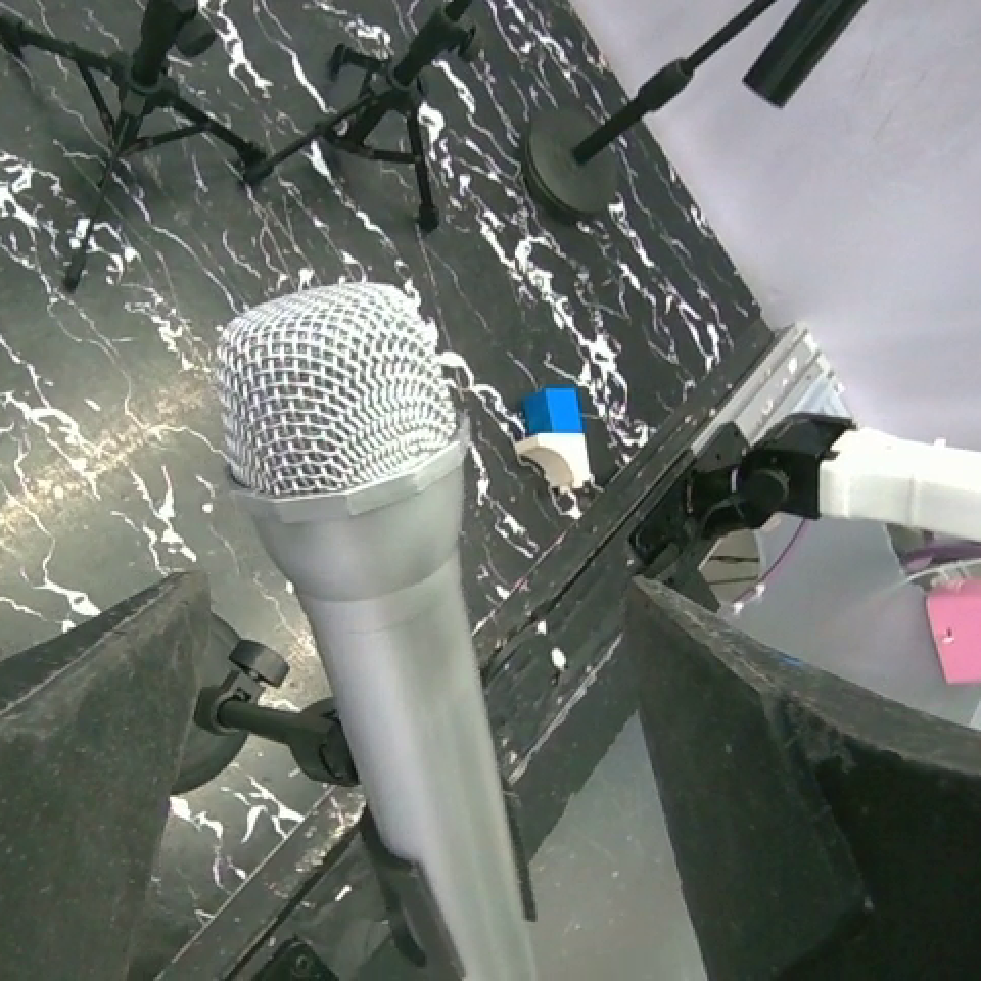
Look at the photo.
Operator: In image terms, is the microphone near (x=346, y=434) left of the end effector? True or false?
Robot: True
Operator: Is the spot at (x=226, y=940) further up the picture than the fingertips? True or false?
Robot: False
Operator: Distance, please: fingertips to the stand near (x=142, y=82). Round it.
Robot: Around 43 cm
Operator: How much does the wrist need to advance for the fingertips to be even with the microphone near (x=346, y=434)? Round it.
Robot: Around 2 cm
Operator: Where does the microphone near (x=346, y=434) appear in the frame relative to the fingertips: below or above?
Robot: Above
